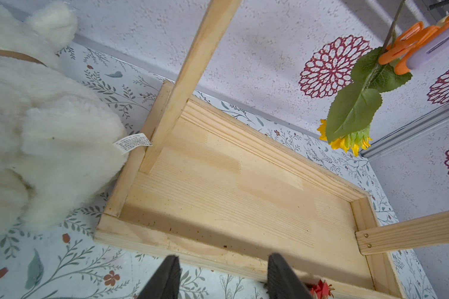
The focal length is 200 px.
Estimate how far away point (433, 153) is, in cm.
67.4
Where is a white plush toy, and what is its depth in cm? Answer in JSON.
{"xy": [18, 129], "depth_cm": 13.9}
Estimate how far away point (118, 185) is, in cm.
21.4
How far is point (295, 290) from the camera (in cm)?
6.9
